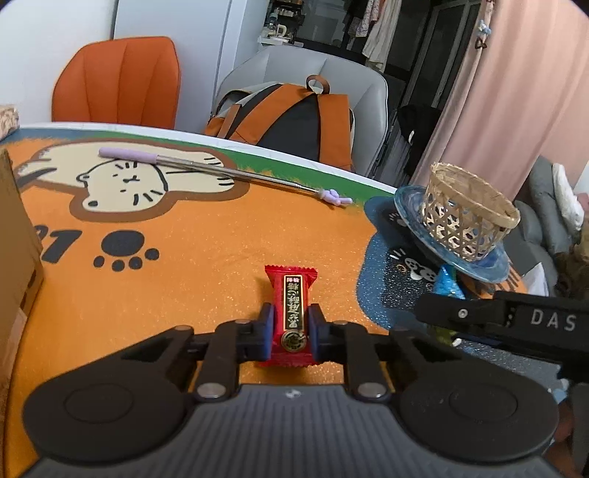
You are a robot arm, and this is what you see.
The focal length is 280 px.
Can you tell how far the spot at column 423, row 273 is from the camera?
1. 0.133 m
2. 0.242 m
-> 2
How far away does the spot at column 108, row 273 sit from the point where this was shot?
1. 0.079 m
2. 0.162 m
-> 2
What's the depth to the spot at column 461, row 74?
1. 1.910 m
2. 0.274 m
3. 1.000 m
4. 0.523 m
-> 3
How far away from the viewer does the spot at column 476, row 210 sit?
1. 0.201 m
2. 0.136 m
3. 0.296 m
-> 1
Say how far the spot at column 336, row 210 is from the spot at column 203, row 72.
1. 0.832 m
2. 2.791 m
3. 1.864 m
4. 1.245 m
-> 1
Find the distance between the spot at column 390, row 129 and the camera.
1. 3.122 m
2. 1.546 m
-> 2
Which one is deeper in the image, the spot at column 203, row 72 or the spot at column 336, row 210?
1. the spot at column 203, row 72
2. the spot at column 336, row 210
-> 1
